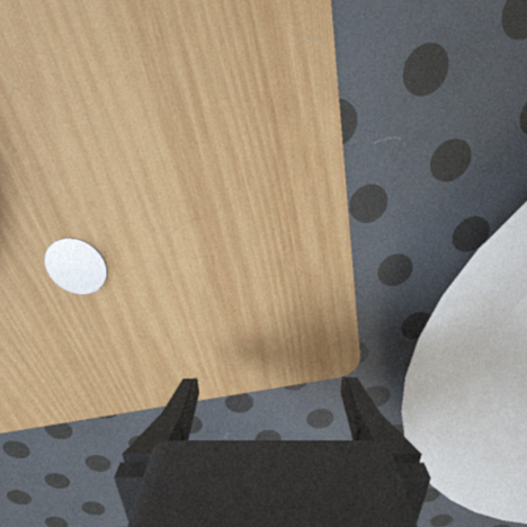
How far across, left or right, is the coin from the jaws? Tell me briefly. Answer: 81 millimeters to the left to line up with the coin.
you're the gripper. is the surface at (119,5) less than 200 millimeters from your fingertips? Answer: yes
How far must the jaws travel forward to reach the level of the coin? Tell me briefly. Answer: The coin is 24 millimeters ahead.
